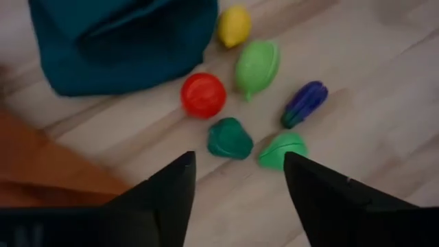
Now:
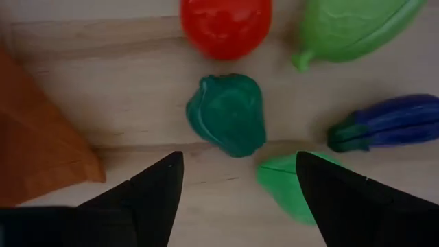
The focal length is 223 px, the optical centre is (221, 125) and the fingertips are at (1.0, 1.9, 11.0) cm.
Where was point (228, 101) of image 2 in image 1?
[226, 133]
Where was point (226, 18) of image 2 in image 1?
[205, 99]
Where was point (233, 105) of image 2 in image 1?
[229, 133]
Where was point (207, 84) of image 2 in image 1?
[212, 130]
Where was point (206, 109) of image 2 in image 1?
[219, 141]
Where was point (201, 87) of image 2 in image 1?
[210, 133]
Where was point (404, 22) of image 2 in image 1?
[277, 63]
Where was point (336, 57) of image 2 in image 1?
[260, 88]
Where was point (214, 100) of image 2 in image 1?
[220, 136]
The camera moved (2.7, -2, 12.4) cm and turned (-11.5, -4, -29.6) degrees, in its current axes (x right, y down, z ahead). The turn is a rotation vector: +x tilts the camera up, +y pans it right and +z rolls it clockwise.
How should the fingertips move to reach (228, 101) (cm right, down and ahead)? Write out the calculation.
Same point in image 1: (226, 133)
Lens distortion: small
Corrected for the turn = (226, 133) rotated by (11.5, 4, 29.6) degrees = (248, 95)
Disparity in x = 248 - 228 = 20 px
Pixels from centre = 248 - 221 = 27 px
Depth = (focal length · move right - pixels from centre · move ahead) / disparity = (223 · 2.7 - 27 · 12.4) / 20 = (602.1 - 334.8) / 20 = 267.3 / 20 = 13.4 cm
Right of the camera = (x - centre x) · depth / focal length = (228 - 221) · 13.4 / 223 = 0.4 cm
Down from the camera = (y - centre y) · depth / focal length = (101 - 125) · 13.4 / 223 = -1.4 cm
From the fingertips = (right, down, depth) - fingertips = (0.4, -1.4, 13.4) - (1.0, 1.9, 11.0) = (-0.6, -3.3, 2.4) cm
If I closed now, would that point be between the fingertips? no
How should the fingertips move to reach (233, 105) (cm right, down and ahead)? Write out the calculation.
Same point in image 1: (229, 133)
Lens distortion: small
Corrected for the turn = (229, 133) rotated by (11.5, 4, 29.6) degrees = (251, 97)
Disparity in x = 251 - 233 = 18 px
Pixels from centre = 251 - 221 = 30 px
Depth = (focal length · move right - pixels from centre · move ahead) / disparity = (223 · 2.7 - 30 · 12.4) / 18 = (602.1 - 372) / 18 = 230.1 / 18 = 12.8 cm
Right of the camera = (x - centre x) · depth / focal length = (233 - 221) · 12.8 / 223 = 0.7 cm
Down from the camera = (y - centre y) · depth / focal length = (105 - 125) · 12.8 / 223 = -1.1 cm
From the fingertips = (right, down, depth) - fingertips = (0.7, -1.1, 12.8) - (1.0, 1.9, 11.0) = (-0.3, -3.0, 1.8) cm
If I closed now, would that point be between the fingertips? no
